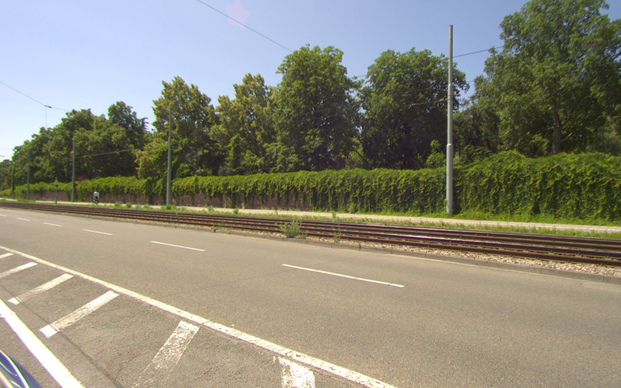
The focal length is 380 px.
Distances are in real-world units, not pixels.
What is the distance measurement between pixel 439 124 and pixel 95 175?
206 feet

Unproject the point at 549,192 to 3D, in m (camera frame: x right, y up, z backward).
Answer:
(11.35, 0.08, -17.81)

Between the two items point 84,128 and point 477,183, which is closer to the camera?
point 477,183

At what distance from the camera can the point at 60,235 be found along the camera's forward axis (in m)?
14.6

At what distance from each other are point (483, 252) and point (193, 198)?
3424cm

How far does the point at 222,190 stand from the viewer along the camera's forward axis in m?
35.6

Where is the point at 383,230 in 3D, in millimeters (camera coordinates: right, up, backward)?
(2949, -1433, -15400)

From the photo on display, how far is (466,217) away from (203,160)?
32838 mm

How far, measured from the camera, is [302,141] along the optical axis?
32.5 meters

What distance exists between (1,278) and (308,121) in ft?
102

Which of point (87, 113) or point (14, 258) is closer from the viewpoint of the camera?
point (14, 258)

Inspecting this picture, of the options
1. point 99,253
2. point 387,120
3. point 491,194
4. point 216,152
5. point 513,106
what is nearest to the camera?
point 99,253

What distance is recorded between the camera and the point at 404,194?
2309 centimetres

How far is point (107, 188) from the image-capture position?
5362 cm

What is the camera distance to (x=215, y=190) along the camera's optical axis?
36.6 m

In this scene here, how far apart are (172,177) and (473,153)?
32731 mm

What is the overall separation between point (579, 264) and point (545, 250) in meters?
1.92

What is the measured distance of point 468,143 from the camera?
40.6 m

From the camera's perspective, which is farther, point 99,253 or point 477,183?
point 477,183

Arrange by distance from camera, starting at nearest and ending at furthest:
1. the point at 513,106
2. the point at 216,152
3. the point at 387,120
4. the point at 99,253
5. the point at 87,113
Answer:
the point at 99,253 < the point at 513,106 < the point at 387,120 < the point at 216,152 < the point at 87,113

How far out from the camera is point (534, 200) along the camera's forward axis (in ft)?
59.8

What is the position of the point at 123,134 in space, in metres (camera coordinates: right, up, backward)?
(-31.00, 9.63, -64.89)

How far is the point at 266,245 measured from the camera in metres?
11.7
